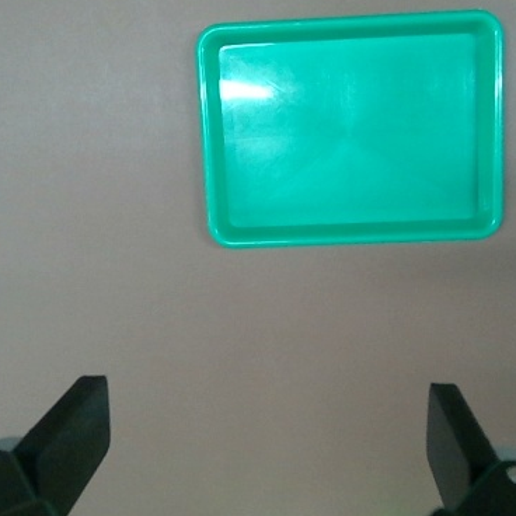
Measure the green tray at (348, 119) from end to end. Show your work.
True size ~ 33.8 cm
Edges: (202, 135), (502, 124)
Apparent size = sqrt((502 - 202)**2 + (135 - 124)**2) = 300 px
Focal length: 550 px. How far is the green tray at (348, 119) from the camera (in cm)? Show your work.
Distance = focal length * true size / apparent size = 550 * 33.8 / 300 = 62.0 cm
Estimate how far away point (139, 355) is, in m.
0.681
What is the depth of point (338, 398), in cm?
68.2
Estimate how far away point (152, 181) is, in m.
0.647
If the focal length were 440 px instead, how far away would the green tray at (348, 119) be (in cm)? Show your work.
Distance = focal length * true size / apparent size = 440 * 33.8 / 300 = 49.6 cm
